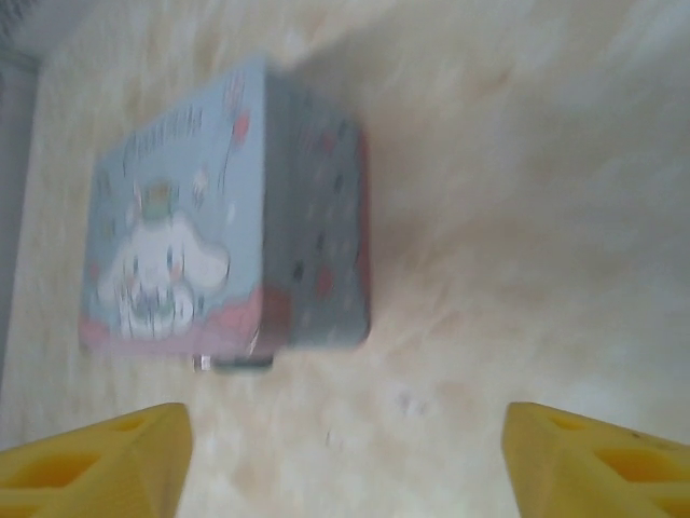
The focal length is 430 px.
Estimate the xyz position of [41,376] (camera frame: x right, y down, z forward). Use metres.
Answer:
(-0.363, 0.134, 0.501)

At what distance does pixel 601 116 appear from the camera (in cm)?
16.1

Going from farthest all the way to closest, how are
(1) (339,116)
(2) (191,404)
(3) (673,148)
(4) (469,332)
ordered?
1. (2) (191,404)
2. (1) (339,116)
3. (4) (469,332)
4. (3) (673,148)

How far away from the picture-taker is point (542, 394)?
16.2 cm

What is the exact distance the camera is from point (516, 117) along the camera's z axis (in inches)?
7.17

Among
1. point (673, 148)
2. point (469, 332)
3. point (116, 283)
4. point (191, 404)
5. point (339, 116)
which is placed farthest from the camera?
point (191, 404)

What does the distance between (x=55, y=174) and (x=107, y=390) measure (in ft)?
1.138

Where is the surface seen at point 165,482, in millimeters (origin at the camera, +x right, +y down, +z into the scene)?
(-35, 43, 82)

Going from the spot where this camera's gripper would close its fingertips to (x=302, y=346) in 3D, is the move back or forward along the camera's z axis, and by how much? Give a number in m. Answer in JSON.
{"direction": "forward", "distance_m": 0.088}

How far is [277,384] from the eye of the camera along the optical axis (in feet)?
0.824

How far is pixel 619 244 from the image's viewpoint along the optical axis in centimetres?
15.2

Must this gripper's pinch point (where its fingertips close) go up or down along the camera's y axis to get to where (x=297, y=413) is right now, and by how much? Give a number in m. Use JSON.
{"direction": "down", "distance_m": 0.049}

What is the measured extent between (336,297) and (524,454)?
0.397 feet

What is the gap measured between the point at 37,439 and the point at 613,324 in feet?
1.938

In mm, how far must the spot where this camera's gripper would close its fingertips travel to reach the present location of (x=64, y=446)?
53

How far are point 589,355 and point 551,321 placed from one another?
0.058 feet

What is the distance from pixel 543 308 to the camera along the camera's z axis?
6.51 inches

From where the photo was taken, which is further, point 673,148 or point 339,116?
point 339,116

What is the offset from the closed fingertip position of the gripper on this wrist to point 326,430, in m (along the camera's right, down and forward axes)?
(-0.011, 0.053, 0.131)

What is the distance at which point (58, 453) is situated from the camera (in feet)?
0.234

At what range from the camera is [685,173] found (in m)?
0.143

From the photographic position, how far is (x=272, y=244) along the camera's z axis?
0.166 metres

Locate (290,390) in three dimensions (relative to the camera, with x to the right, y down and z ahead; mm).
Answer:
(-31, 73, 244)

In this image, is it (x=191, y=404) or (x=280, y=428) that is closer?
(x=280, y=428)

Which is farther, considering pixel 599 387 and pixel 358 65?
pixel 358 65

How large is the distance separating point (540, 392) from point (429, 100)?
0.143 m

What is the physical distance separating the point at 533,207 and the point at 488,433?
94 mm
